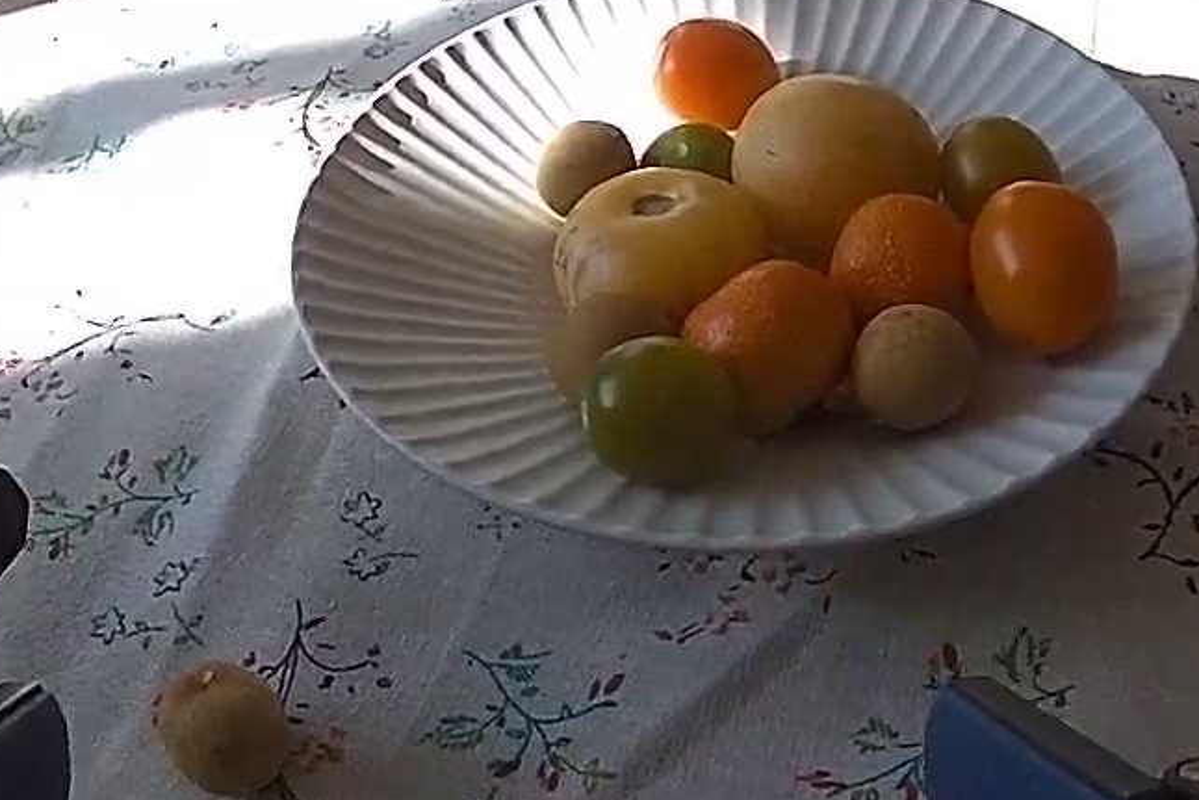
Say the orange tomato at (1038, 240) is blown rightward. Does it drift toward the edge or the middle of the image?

the edge

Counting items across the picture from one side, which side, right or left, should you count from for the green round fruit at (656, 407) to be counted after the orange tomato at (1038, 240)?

right

